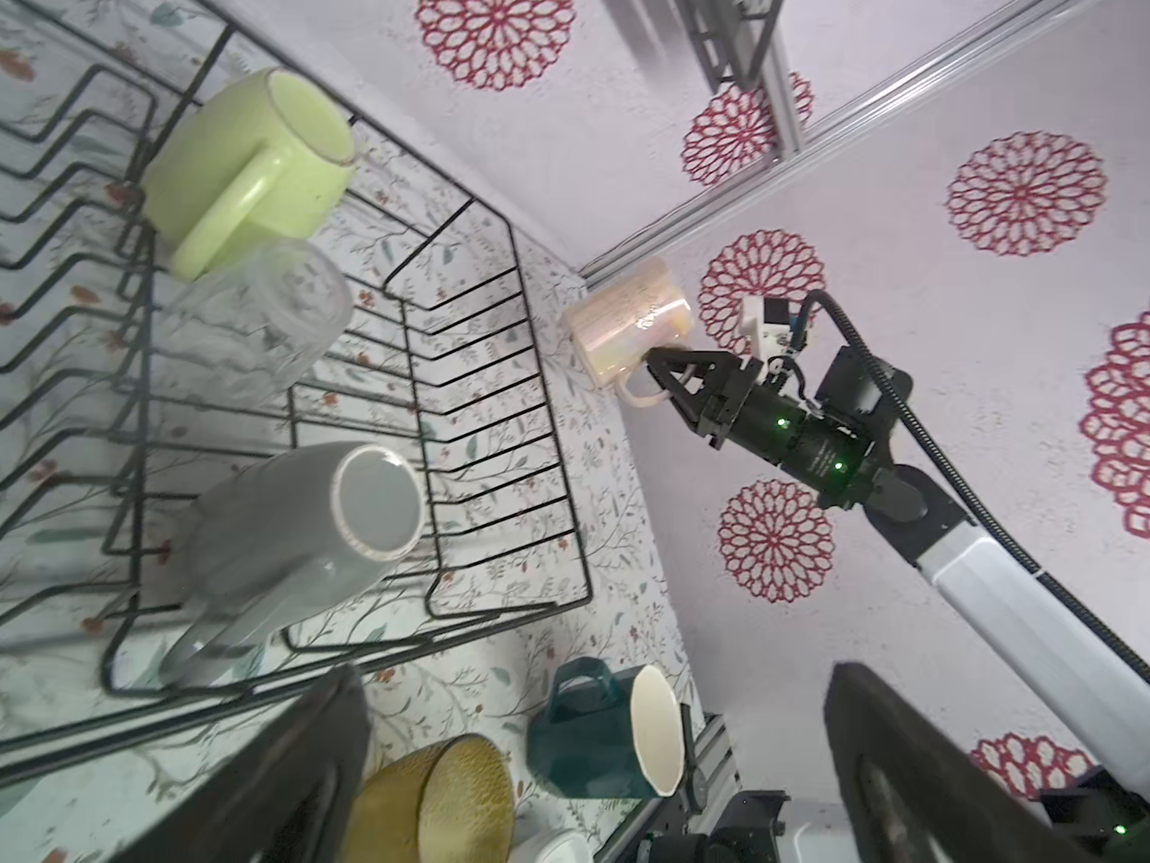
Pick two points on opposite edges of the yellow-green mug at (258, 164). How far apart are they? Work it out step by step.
Real span ≈ 11.7 cm
Edge pixels: (146, 216), (347, 125)
Span in the image = sqrt((347 - 146)^2 + (216 - 125)^2) = 221 px
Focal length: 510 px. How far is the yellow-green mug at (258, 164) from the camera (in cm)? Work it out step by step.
Depth = focal length * real span / span in the image = 510 * 11.7 / 221 = 27.0 cm
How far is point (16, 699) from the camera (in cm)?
20.4
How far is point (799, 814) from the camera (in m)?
0.47
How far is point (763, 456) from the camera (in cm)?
46.5
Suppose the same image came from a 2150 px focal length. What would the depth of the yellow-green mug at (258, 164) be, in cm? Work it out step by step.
Depth = focal length * real span / span in the image = 2150 * 11.7 / 221 = 113.8 cm
